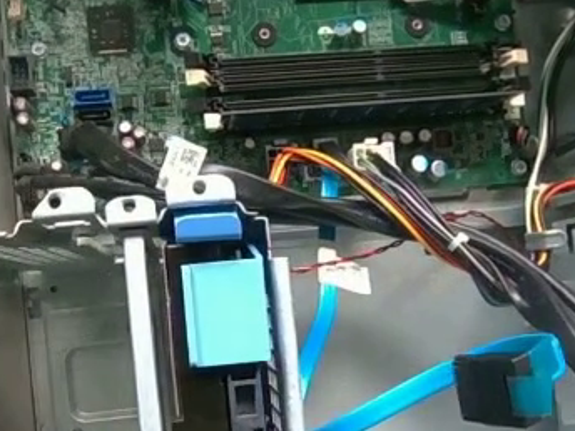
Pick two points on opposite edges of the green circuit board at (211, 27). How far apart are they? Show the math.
Physical size: about 24.3 cm
Endpoints: (4, 27), (512, 27)
Size in pixels = 512 - 4 = 508 px
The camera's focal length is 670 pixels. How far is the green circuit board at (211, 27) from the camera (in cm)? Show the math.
Depth = focal length * physical size / size in pixels = 670 * 24.3 / 508 = 32.0 cm
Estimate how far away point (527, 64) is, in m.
0.331
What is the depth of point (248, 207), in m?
0.247
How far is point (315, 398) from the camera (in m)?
0.330
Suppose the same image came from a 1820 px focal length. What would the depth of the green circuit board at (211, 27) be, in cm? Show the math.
Depth = focal length * physical size / size in pixels = 1820 * 24.3 / 508 = 87.1 cm
